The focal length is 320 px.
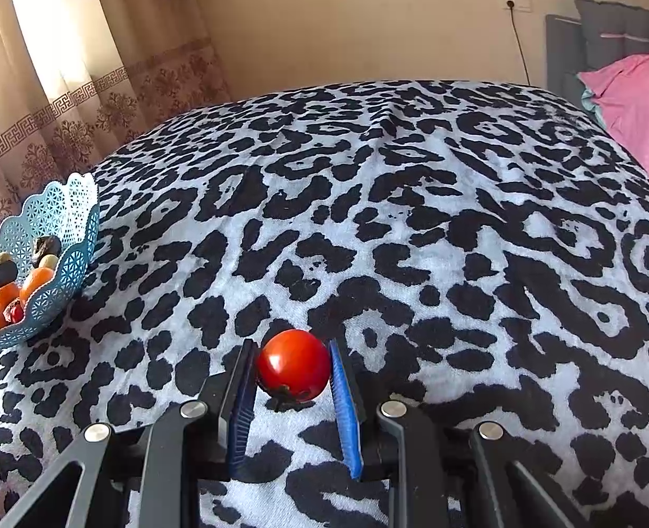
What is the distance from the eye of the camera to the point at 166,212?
0.274 meters

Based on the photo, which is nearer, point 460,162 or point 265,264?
point 265,264

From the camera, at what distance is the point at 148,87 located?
3.218 feet

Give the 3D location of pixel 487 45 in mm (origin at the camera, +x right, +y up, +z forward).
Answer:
(793, 1009, 1119)

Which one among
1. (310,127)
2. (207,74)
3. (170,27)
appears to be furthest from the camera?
(207,74)

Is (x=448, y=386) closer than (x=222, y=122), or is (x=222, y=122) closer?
(x=448, y=386)

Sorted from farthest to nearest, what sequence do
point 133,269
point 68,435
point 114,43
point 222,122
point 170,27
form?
point 170,27 > point 114,43 > point 222,122 > point 133,269 > point 68,435

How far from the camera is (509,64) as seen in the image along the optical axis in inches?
44.85

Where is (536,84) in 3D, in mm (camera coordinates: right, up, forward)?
(1062, 863, 1150)

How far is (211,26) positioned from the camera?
1234 millimetres

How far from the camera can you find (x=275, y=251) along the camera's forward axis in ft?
0.697

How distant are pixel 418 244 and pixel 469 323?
2.41 inches

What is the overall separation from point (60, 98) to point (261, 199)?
0.826 m

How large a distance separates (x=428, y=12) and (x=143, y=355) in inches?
64.22

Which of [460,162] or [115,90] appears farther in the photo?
[115,90]

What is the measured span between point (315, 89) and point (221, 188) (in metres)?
0.265

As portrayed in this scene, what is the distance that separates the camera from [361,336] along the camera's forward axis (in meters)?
0.158

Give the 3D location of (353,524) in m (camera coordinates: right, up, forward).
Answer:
(0.014, -0.101, 0.097)

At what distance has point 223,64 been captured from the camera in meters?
1.393

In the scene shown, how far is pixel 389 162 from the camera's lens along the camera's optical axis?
9.97 inches

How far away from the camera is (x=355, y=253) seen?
0.650ft

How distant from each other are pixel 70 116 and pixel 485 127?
0.963m

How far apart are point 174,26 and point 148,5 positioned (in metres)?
0.220
